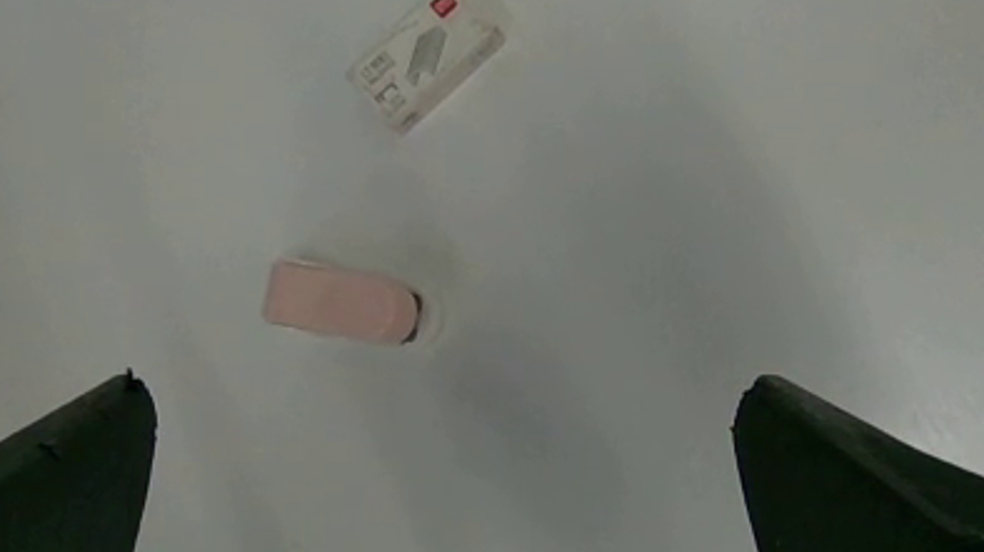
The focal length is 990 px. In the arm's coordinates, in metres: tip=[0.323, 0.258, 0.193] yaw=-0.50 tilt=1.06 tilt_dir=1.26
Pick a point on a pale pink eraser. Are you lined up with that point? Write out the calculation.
Pale pink eraser: pixel (363, 305)
Spot straight below the gripper: (639, 411)
Offset right in the picture ≈ -0.089 m
Offset up in the picture ≈ 0.037 m
Picture right, in the arm's axes = (cos(yaw), sin(yaw)) = (cos(-0.50), sin(-0.50)) = (0.878, -0.479)
Picture up, in the arm's axes = (-sin(yaw), cos(yaw)) = (0.479, 0.878)
Move = offset right × picture right + offset up × picture up = -0.089 × (0.878, -0.479) + 0.037 × (0.479, 0.878) = (-0.060, 0.075) m
Goal = tip + move = (0.323, 0.258) + (-0.060, 0.075) = (0.263, 0.333) m
Length of the move = √((-0.060)² + 0.075²) = 0.096 m
Lined up (within 0.02 m)? 0.096 ≥ 0.02, so no
